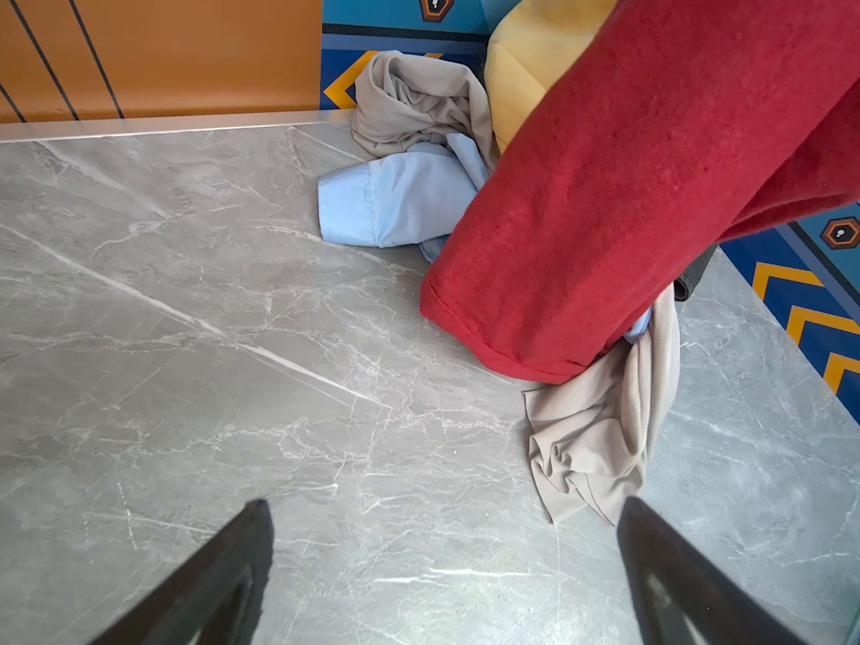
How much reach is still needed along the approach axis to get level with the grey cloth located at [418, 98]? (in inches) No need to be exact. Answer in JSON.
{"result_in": 14}
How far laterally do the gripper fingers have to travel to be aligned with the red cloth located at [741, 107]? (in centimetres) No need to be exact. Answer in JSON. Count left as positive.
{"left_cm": -13}
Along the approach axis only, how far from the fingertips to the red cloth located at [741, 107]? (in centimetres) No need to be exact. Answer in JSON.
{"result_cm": 12}
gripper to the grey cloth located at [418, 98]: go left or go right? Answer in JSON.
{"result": "left"}
